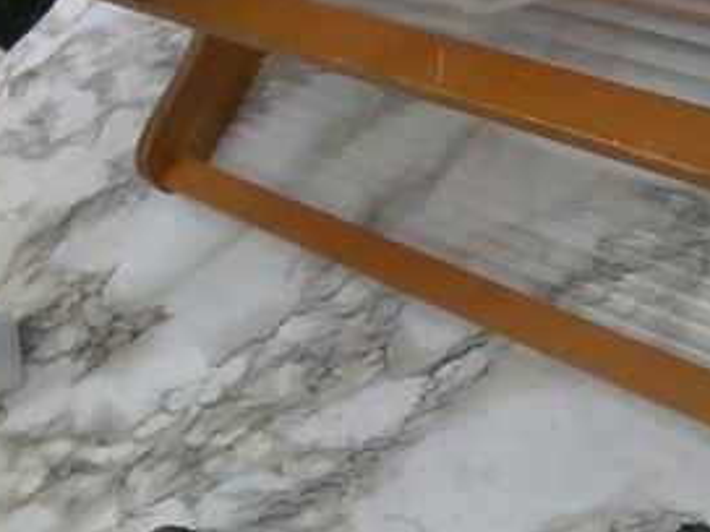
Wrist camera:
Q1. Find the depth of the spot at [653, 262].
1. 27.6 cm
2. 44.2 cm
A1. 2.

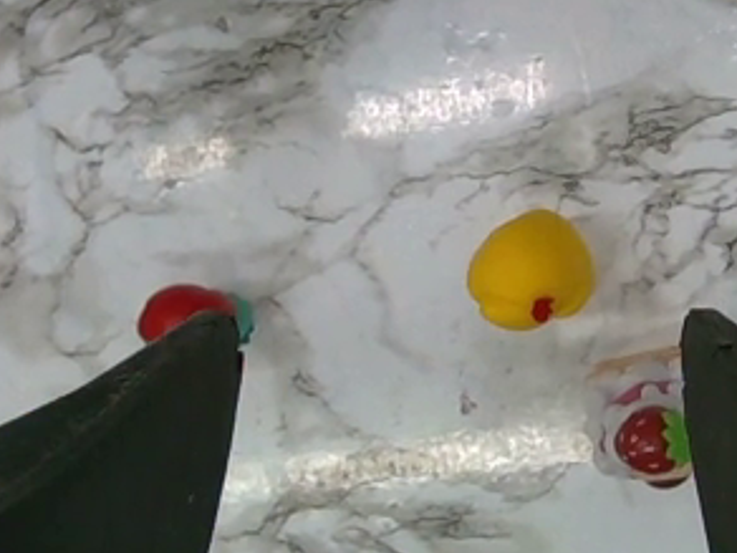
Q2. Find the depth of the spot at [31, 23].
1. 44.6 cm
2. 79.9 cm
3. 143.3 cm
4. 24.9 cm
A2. 1.

